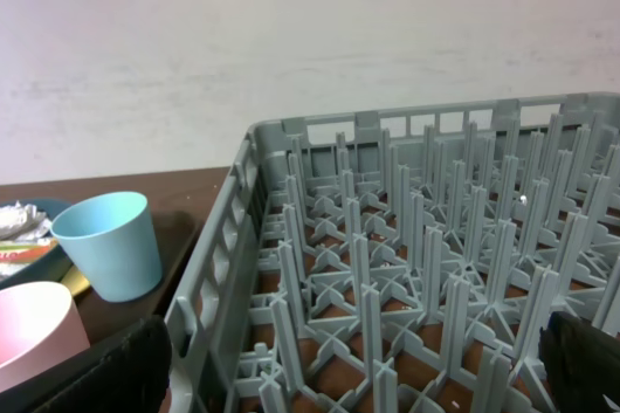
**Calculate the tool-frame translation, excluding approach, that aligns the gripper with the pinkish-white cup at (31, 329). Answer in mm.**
213 left, then 107 down

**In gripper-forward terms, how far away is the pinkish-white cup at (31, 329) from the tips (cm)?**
12.2

